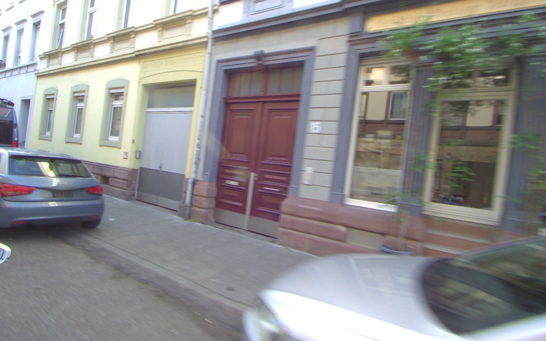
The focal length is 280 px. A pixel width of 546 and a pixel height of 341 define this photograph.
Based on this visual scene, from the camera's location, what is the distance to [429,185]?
16.8ft

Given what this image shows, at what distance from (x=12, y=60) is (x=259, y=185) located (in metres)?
17.3

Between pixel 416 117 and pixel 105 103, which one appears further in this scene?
pixel 105 103

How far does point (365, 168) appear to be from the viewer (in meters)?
5.77

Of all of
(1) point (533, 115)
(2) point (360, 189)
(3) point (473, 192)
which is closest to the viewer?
(1) point (533, 115)

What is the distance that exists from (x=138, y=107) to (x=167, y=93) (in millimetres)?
1086

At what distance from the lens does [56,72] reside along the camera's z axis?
11855 millimetres

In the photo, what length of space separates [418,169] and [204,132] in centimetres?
492

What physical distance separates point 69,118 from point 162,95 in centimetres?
546

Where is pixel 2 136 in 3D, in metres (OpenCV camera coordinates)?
(-7.62, -1.12, 7.88)

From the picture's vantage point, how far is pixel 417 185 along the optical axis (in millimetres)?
4606

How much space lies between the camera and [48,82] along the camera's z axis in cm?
1241

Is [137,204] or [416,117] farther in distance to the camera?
[137,204]

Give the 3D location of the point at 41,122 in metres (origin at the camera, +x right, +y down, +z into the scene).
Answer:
(-10.38, -2.38, 12.53)

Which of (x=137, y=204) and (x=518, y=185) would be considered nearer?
(x=518, y=185)

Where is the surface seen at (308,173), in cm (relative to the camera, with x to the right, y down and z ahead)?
(67, -9, 552)

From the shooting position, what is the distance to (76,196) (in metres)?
4.95

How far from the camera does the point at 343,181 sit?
5211 mm

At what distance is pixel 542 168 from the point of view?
357 centimetres

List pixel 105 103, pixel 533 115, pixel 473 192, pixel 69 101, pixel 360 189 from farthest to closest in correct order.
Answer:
1. pixel 69 101
2. pixel 105 103
3. pixel 473 192
4. pixel 360 189
5. pixel 533 115

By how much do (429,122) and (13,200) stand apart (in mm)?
6603

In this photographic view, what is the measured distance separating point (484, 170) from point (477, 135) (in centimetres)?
101

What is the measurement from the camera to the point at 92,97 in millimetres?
10307
